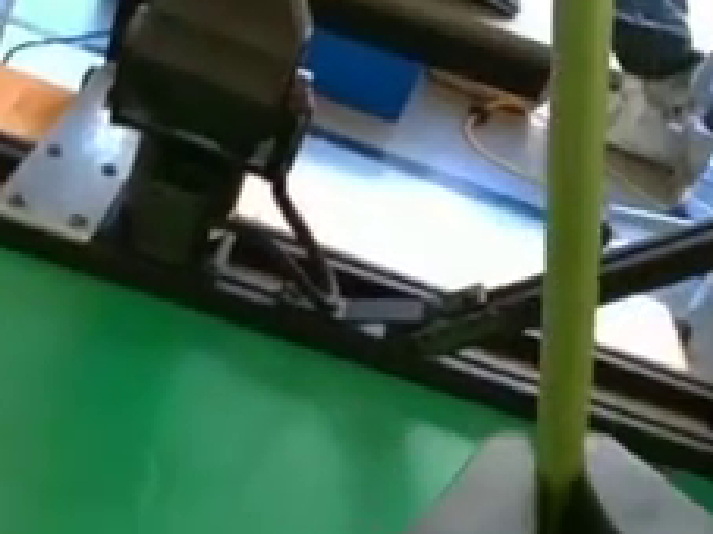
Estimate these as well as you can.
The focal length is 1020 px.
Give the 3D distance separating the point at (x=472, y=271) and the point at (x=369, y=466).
189mm
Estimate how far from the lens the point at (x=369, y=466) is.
494mm
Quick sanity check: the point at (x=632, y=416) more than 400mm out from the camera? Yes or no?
yes
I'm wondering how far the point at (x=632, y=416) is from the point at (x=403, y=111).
2440mm
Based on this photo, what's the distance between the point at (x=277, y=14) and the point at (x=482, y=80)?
483mm
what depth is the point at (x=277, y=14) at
460mm
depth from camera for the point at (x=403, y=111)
2964mm
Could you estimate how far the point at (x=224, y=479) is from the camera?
455mm
